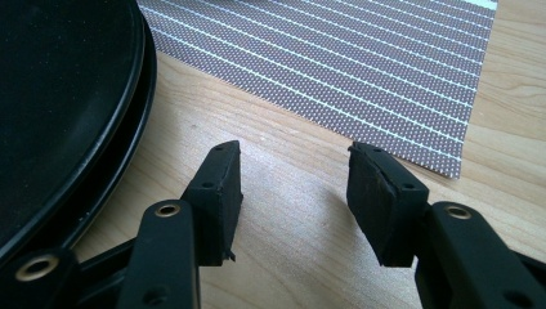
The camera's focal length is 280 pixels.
point-to-point distance the larger black plate at (58,97)–the spot at pixel (459,74)	0.195 m.
the spot at pixel (459,74) vs the spot at pixel (343,295) depth delta	0.059 m.
depth reading for the larger black plate at (58,97)	0.109 m.
depth margin the spot at pixel (508,146) over the spot at pixel (104,263)	0.070 m.
spatial distance the spot at pixel (381,26) to the spot at pixel (104,263)	0.187 m.
